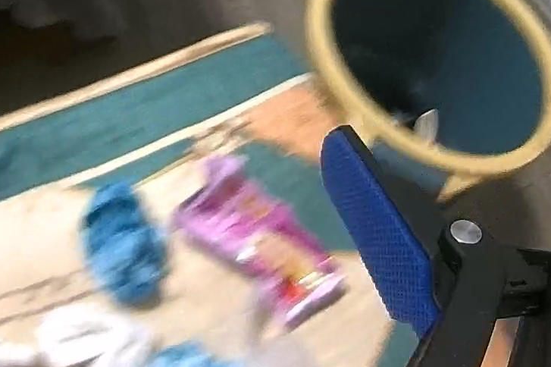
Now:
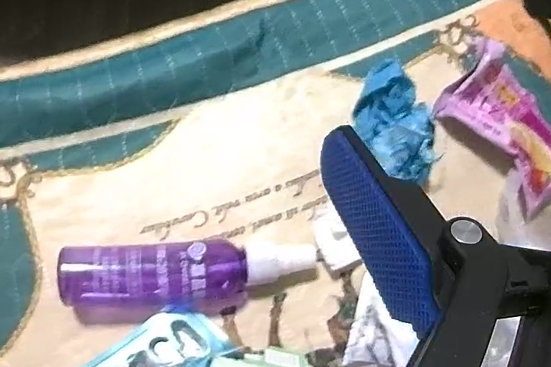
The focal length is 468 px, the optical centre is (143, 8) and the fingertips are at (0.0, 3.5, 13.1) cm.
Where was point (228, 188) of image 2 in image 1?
out of view
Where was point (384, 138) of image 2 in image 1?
[98, 257]
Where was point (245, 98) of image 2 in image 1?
out of view
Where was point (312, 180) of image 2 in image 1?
[42, 289]
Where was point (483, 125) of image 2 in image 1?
[223, 239]
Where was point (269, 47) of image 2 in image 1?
[18, 163]
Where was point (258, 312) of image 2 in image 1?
out of view
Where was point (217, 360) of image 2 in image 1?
out of view
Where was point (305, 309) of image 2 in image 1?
out of view
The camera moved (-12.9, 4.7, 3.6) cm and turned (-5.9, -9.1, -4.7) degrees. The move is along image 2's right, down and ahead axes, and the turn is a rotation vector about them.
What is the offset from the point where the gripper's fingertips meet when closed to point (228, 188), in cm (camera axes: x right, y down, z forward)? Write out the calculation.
Same point in image 1: out of view, so can't triangulate
Depth by eye ≈ 24.4 cm
Right of the camera ≈ 4.8 cm
Down from the camera ≈ 10.0 cm
Offset = (right, down, depth) − fingertips = (4.8, 10.0, 24.4) − (0.0, 3.5, 13.1) = (4.8, 6.5, 11.3) cm
Would closing now pinch that exact spot? no
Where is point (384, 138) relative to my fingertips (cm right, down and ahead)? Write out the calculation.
Same point in image 1: (98, 257)
Lens distortion: too large to triangulate
Depth by eye ≈ 22.7 cm
Right of the camera ≈ 13.4 cm
Down from the camera ≈ 7.2 cm
Offset = (right, down, depth) − fingertips = (13.4, 7.2, 22.7) − (0.0, 3.5, 13.1) = (13.4, 3.7, 9.6) cm
Would closing now pinch that exact spot? no
